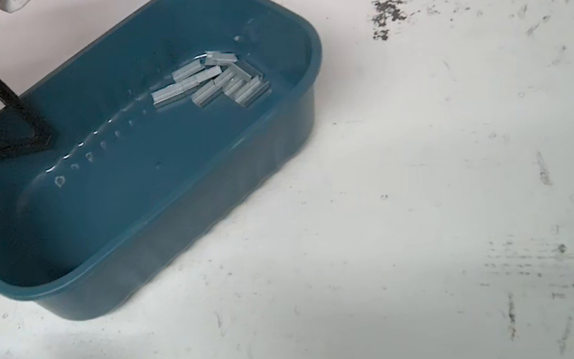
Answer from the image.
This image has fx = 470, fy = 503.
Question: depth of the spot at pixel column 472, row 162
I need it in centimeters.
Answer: Approx. 31.5 centimeters.

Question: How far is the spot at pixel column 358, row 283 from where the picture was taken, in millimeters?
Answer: Approx. 281 millimeters.

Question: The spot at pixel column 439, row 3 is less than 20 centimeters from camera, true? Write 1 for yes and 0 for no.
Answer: 0

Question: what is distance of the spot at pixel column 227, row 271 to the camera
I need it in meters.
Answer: Approx. 0.294 meters.

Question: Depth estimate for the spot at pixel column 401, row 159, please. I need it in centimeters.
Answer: Approx. 32.2 centimeters.

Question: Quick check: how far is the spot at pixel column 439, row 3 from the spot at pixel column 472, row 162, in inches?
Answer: Approx. 5.7 inches.

